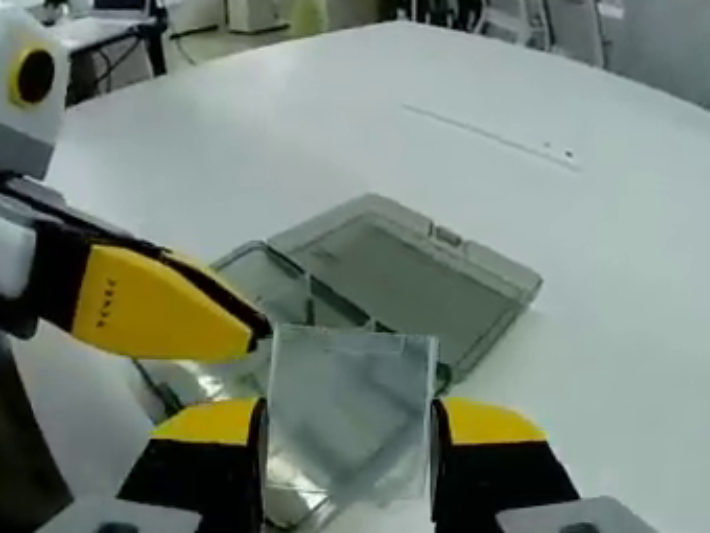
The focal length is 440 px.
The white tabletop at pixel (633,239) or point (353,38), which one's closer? The white tabletop at pixel (633,239)
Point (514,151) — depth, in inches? 20.4 in
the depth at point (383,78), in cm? 73.3 cm
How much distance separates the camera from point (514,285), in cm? 30.1 cm
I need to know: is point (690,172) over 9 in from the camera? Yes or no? Yes
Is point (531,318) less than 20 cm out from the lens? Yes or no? No
